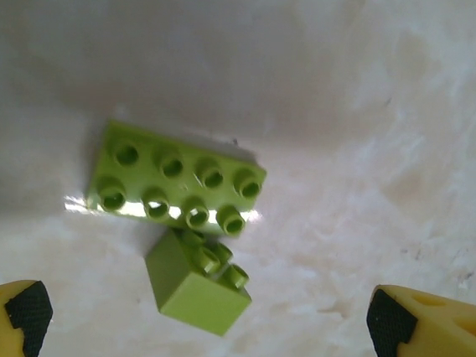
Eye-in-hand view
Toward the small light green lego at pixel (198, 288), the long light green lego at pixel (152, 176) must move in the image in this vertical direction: down.
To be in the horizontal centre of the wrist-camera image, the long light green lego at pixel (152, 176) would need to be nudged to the right.
